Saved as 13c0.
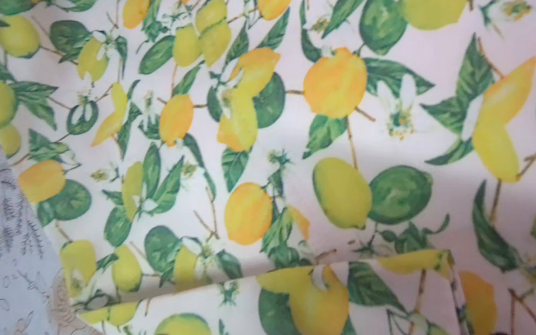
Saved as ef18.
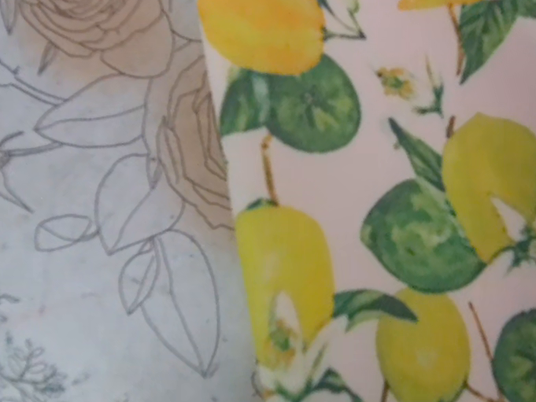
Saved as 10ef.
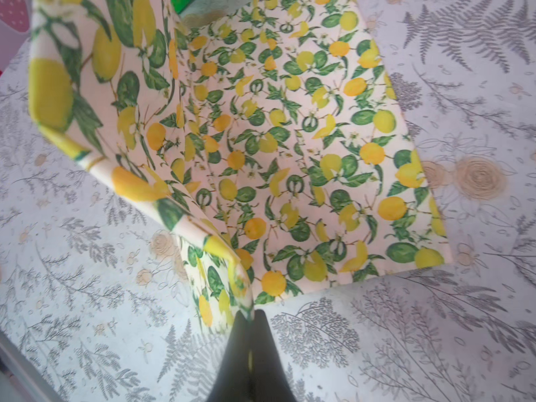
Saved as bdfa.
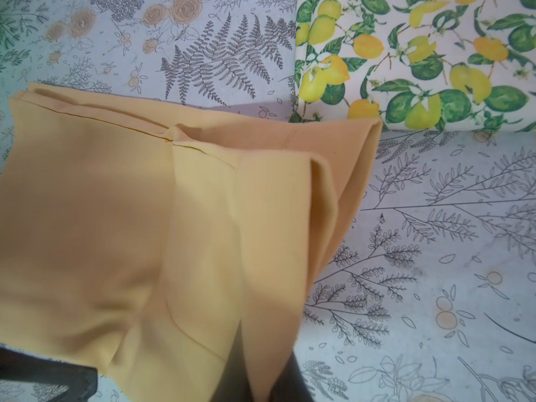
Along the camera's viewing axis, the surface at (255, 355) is seven centimetres out.
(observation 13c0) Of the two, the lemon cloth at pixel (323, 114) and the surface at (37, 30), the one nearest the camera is the lemon cloth at pixel (323, 114).
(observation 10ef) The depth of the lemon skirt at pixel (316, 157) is twenty-five centimetres.
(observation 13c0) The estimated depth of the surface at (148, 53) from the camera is twenty centimetres.
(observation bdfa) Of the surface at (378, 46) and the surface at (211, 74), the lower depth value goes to the surface at (378, 46).
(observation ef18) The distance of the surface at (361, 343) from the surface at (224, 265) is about three centimetres.
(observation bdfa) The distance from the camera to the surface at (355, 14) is eighteen centimetres.
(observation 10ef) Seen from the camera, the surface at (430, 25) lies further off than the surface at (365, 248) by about four centimetres.
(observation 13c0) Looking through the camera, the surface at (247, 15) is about sixteen centimetres away.
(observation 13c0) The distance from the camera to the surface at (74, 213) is twenty centimetres.
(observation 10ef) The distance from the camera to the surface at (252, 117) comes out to twenty-seven centimetres.
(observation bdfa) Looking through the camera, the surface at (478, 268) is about seventeen centimetres away.
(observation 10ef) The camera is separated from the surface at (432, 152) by twenty-four centimetres.
